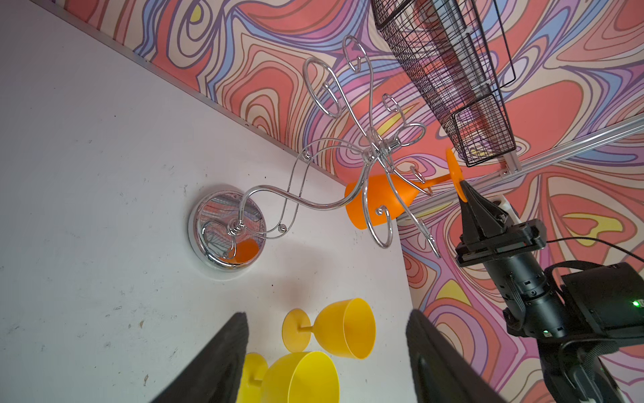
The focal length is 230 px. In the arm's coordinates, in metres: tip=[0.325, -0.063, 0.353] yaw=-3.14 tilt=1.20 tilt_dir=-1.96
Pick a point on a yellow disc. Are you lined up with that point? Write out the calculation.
Yellow disc: at (296, 339)
Going straight down, the gripper lands at: (139, 349)
Offset right in the image ~ 0.258 m
Offset up in the image ~ 0.018 m
Image right, in the arm's axes = (cos(yaw), sin(yaw)) = (cos(-3.14), sin(-3.14)) = (-1.000, -0.002)
Image up, in the arm's axes = (-sin(yaw), cos(yaw)) = (0.002, -1.000)
Move = offset right * image right + offset up * image up = 0.258 * (-1.000, -0.002) + 0.018 * (0.002, -1.000) = (-0.258, -0.019) m
Target = tip + move = (0.325, -0.063) + (-0.258, -0.019) = (0.067, -0.082) m
Distance to move = sqrt((-0.258)**2 + (-0.019)**2) = 0.259 m
Lined up (within 0.02 m)? 0.259 >= 0.02, so no
